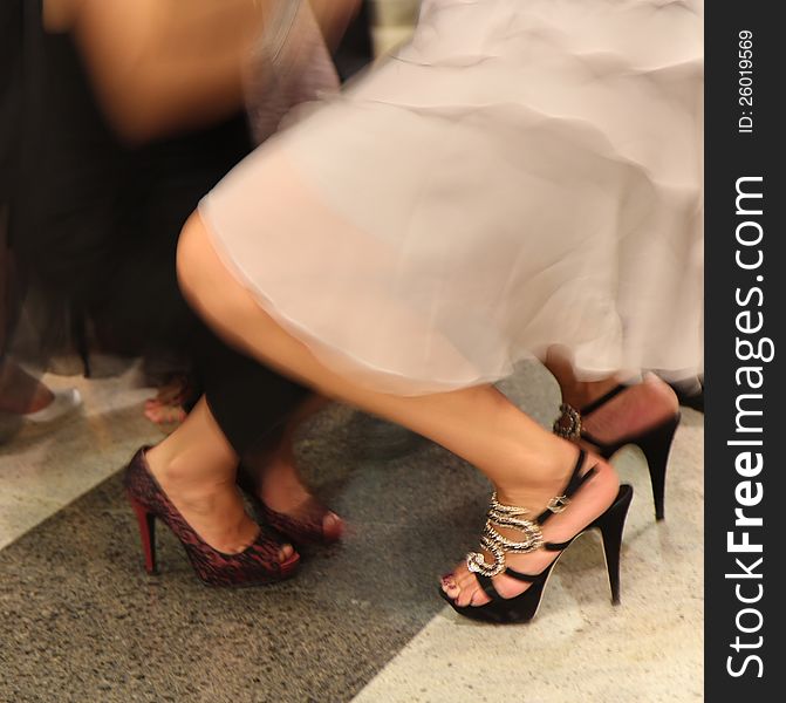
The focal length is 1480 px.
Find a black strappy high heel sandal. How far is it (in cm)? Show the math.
Location: (533, 544)
Edges: (453, 609), (631, 487)
Size in the image = √((631 - 453)² + (609 - 487)²) = 216 px
True size ≈ 21.9 cm
Depth = focal length × true size / size in the image = 1480 × 21.9 / 216 = 150.1 cm
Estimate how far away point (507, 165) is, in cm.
130.6
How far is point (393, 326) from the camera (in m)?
1.331
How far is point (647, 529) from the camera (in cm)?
164.3
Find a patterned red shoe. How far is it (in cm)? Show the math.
Location: (193, 546)
Edges: (123, 480), (280, 579)
Size in the image = √((280 - 123)² + (579 - 480)²) = 186 px
True size ≈ 19.6 cm
Depth = focal length × true size / size in the image = 1480 × 19.6 / 186 = 156.0 cm
